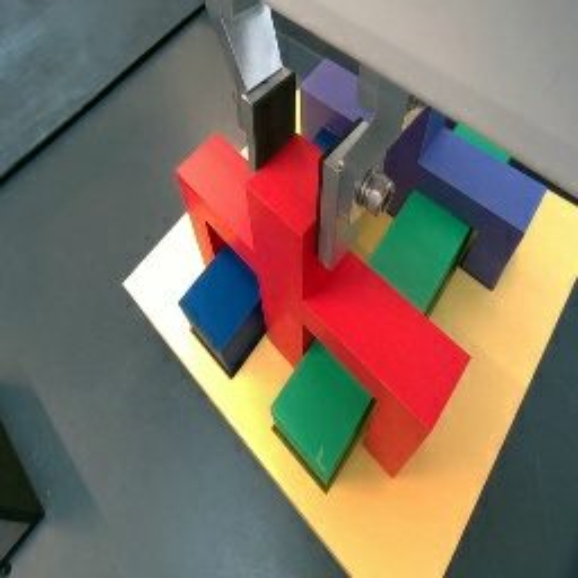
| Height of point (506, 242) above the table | 8.6 centimetres |
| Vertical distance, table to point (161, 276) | 5.3 centimetres |
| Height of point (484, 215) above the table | 9.1 centimetres |
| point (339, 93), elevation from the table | 9.4 centimetres |
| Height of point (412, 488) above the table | 5.5 centimetres |
